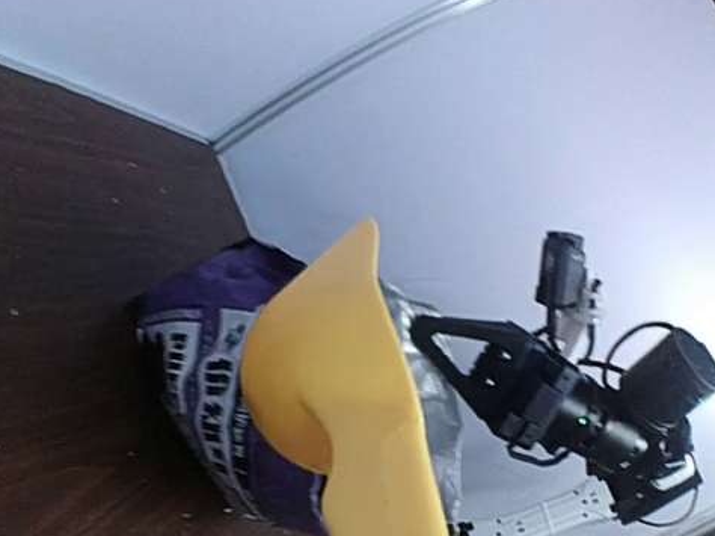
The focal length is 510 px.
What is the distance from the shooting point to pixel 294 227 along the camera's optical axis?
899mm

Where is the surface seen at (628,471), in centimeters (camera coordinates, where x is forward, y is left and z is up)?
(34.3, -21.6, -16.1)

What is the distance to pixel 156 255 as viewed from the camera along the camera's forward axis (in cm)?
56.5

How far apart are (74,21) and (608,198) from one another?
0.801m

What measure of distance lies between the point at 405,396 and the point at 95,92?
0.679 metres

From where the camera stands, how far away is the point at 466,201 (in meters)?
0.821

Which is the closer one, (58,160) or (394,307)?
(394,307)

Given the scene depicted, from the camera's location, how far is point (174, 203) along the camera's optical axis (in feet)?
2.172

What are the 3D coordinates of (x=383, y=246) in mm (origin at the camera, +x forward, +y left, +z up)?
(856, -44, 36)

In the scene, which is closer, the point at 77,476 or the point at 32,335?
the point at 77,476

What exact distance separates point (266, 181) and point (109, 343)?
540 mm

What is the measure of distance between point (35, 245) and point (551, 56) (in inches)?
31.74

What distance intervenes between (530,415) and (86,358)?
0.356 meters

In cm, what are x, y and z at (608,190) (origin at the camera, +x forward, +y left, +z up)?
(75.8, -40.8, 13.2)

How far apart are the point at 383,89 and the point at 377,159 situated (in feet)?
0.420

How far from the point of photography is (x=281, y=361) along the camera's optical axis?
0.125 m

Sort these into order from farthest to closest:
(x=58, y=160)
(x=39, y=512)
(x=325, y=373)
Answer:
(x=58, y=160), (x=39, y=512), (x=325, y=373)

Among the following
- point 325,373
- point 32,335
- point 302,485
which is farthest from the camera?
point 32,335

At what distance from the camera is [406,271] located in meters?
0.845

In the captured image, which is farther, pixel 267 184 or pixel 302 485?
pixel 267 184

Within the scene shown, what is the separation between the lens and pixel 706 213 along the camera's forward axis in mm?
709

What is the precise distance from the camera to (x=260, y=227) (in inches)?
36.04

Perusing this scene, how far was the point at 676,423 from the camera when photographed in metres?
0.303
